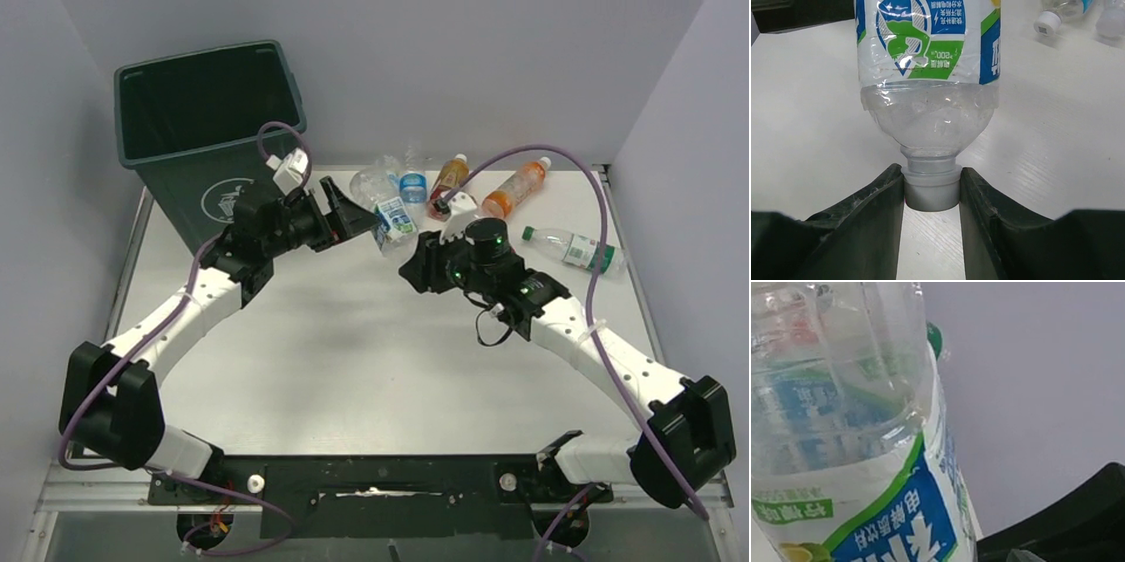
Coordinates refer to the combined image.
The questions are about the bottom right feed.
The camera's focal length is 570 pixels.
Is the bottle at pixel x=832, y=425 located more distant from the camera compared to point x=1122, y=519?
no

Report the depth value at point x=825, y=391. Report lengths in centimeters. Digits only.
13.7

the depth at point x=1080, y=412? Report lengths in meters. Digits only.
0.724

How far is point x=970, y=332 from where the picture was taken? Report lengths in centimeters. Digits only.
76.2

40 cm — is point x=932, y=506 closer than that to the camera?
yes

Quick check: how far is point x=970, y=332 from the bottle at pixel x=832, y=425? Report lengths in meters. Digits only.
0.636

